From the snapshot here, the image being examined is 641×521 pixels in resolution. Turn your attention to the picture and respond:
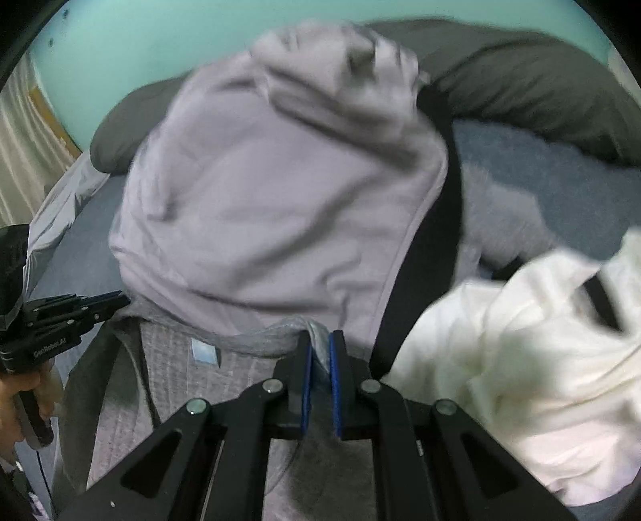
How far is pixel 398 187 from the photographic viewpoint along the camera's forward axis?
0.463 feet

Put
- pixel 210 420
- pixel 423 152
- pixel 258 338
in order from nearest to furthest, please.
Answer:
pixel 210 420 < pixel 423 152 < pixel 258 338

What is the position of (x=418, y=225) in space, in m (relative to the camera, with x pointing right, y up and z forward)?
(0.062, 0.032, 0.147)

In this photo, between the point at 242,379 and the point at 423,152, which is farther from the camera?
the point at 242,379

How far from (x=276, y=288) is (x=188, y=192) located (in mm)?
101

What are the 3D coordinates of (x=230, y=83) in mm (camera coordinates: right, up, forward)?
(-74, 157, 146)

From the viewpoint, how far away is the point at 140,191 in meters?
0.184

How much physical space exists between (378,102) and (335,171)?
0.170 feet

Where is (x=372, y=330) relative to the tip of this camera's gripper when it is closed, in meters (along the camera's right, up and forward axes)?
(0.034, 0.000, 0.031)

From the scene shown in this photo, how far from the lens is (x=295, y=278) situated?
15.6 centimetres

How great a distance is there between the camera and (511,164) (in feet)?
0.838

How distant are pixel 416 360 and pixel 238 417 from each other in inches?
4.21

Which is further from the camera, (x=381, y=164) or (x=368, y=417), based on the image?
(x=381, y=164)

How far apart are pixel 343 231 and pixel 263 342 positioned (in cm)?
8.5

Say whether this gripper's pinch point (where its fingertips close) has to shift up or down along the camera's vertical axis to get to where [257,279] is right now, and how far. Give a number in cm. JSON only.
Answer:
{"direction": "up", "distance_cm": 3.4}

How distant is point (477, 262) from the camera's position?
0.586ft

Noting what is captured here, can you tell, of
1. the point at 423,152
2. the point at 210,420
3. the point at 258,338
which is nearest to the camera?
the point at 210,420

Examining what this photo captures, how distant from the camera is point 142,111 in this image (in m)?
0.480

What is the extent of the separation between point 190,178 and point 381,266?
0.507 ft

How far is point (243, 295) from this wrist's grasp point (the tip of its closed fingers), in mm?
62

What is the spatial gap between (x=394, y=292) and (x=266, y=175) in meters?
0.114

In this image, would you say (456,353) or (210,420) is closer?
(210,420)

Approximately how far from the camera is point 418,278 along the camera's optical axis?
15.3 centimetres

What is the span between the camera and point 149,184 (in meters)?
0.172

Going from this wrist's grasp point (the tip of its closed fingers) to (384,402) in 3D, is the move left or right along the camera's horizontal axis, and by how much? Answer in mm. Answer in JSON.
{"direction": "right", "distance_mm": 18}

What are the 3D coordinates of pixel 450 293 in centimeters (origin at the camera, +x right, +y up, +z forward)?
(8.0, -1.1, 13.8)

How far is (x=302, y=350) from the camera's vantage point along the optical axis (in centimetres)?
10.0
